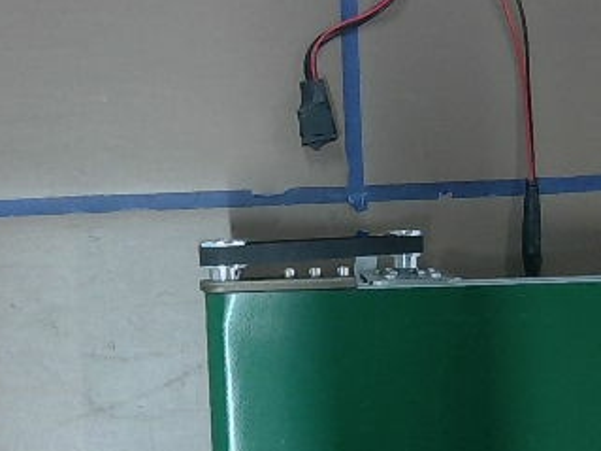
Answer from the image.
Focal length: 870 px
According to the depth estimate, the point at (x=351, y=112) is 0.521 m from the camera.
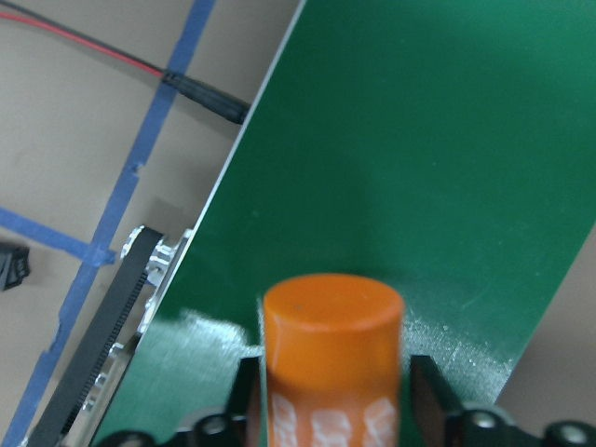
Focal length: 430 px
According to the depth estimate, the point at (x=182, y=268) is 0.172 m from the camera.
